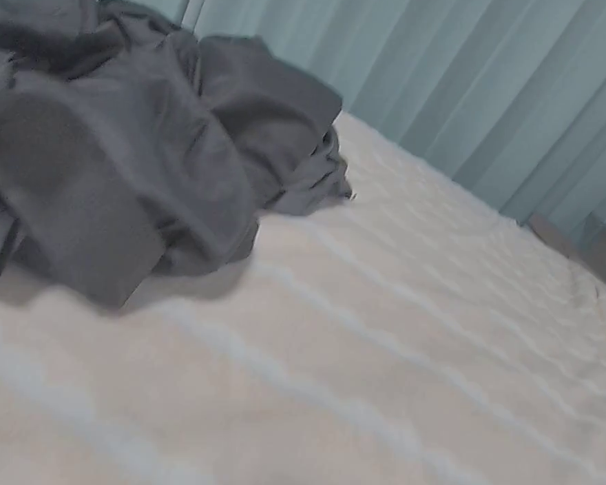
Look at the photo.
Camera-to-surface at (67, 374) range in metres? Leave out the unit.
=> 0.13
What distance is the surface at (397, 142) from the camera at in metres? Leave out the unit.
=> 1.17
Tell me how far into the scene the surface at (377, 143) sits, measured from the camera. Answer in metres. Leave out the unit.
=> 0.77
